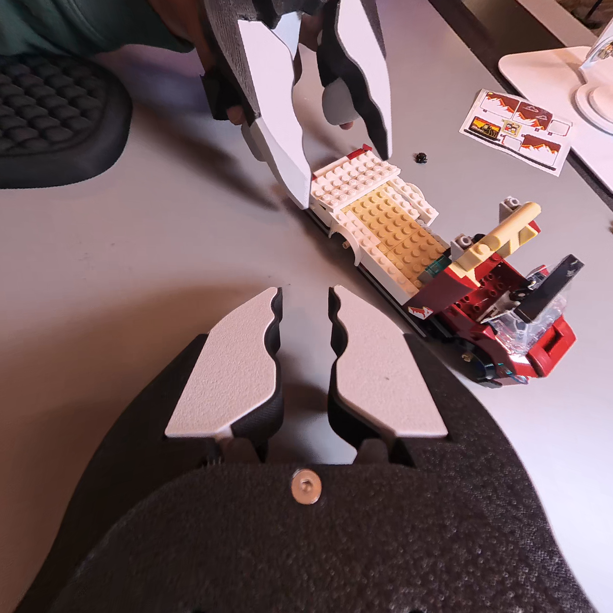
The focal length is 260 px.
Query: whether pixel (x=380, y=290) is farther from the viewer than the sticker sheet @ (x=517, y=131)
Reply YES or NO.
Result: NO
